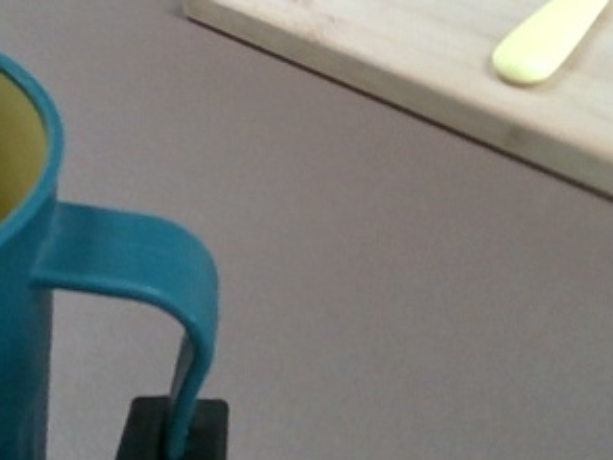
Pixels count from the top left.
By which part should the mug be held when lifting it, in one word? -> Handle
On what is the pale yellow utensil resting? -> It is resting on a light wooden board.
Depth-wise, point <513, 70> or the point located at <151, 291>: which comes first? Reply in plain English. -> When point <513, 70> and the point located at <151, 291> are compared by distance to the camera, the closer is the point located at <151, 291>.
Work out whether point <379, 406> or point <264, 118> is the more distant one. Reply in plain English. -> Of point <379, 406> and point <264, 118>, the one farther from the camera is point <264, 118>.
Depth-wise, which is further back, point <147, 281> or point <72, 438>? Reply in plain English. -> From the camera's viewpoint, the farther of point <147, 281> and point <72, 438> is point <72, 438>.
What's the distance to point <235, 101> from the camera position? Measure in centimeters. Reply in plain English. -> The range from the camera to point <235, 101> is 31.3 centimeters.
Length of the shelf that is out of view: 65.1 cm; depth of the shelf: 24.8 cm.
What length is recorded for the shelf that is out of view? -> 65.1 cm
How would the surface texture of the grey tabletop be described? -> The grey tabletop has a fine, speckled texture.
